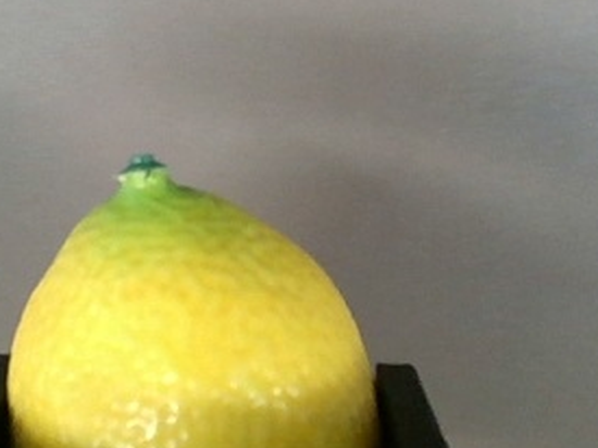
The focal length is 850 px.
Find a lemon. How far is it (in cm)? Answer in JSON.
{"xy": [192, 377], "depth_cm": 11.7}
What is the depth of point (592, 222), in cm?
27.7
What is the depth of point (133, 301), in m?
0.124
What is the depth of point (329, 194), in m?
0.271
